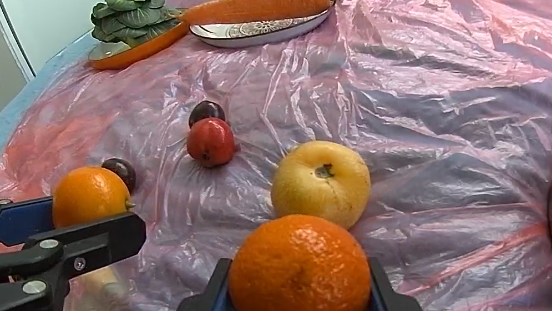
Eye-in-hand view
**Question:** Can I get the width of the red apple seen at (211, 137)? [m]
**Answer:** 0.032 m.

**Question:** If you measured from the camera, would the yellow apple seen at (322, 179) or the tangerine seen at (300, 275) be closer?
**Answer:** The tangerine.

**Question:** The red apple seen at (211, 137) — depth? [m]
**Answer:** 0.218 m.

